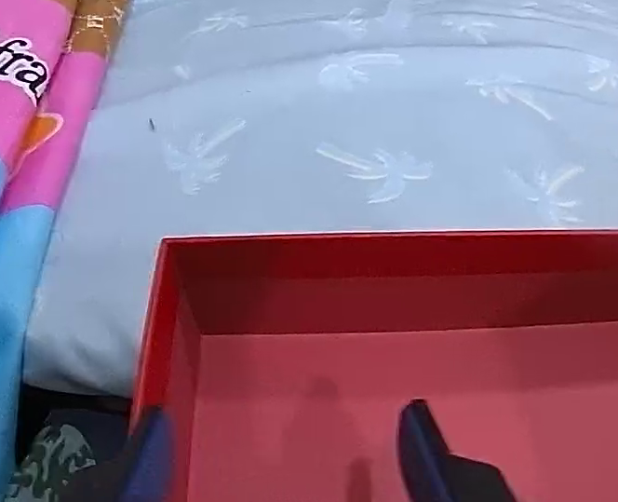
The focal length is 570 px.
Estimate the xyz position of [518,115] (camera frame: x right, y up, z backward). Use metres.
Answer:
(0.112, 0.073, -0.286)

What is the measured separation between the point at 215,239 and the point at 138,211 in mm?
93

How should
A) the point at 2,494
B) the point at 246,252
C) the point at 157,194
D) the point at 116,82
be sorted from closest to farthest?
the point at 246,252, the point at 2,494, the point at 157,194, the point at 116,82

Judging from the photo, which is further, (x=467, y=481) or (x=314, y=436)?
(x=314, y=436)

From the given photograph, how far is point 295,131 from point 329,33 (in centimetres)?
12.2

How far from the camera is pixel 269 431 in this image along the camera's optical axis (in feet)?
0.531

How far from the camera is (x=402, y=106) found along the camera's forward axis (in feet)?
0.934

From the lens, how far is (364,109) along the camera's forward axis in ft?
0.921

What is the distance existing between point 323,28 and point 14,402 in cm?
29.0

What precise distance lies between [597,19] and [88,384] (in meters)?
0.464

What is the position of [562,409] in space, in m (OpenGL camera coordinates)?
(0.080, -0.049, -0.162)

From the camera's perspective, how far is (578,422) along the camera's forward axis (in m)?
0.159

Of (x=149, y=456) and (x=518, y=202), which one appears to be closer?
(x=149, y=456)

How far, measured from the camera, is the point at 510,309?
0.171 metres

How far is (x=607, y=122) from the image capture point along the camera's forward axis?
0.288 meters

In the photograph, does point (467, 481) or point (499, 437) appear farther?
point (499, 437)

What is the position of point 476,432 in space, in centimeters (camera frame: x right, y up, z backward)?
(5.0, -5.4, -15.9)

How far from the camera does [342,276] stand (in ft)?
0.518

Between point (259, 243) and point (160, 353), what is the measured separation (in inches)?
1.48

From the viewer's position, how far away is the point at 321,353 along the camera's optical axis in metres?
0.176

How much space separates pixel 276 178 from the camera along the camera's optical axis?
24.4cm

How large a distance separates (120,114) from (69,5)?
93 millimetres

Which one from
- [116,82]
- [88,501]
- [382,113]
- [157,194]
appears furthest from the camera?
[116,82]
